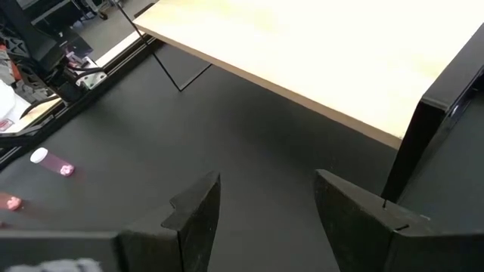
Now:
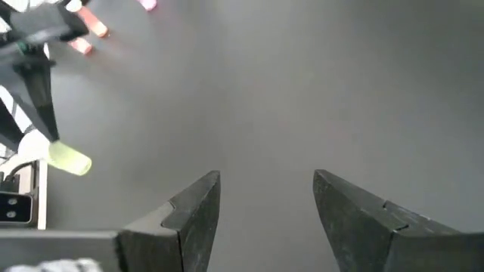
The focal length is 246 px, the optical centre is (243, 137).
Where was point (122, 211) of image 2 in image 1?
out of view
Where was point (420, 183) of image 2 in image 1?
out of view
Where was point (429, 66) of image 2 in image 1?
[299, 217]
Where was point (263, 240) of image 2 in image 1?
out of view
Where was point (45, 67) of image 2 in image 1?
out of view
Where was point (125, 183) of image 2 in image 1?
out of view
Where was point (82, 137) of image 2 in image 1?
out of view
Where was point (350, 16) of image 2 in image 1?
[238, 174]
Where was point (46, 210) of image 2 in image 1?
out of view
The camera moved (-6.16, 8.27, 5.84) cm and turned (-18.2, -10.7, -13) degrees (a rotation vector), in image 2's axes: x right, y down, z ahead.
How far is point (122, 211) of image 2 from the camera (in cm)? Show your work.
Same point in image 1: out of view, so can't triangulate
Estimated depth ≈ 27.6 cm
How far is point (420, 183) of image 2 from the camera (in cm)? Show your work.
Same point in image 1: out of view, so can't triangulate
Estimated depth ≈ 18.0 cm
